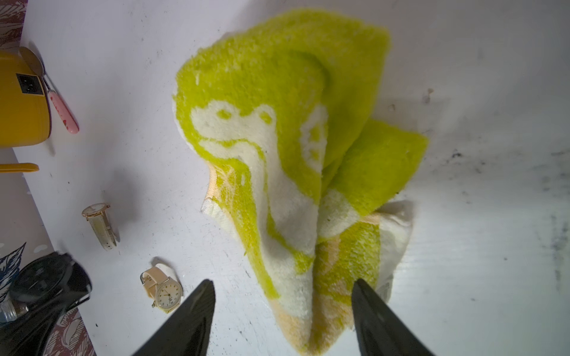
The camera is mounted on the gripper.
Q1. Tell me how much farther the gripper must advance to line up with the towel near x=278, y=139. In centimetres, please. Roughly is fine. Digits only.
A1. 2

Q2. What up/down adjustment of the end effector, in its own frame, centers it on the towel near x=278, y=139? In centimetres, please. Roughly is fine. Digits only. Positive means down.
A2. -6

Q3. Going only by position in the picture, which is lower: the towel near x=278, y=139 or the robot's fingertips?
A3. the robot's fingertips

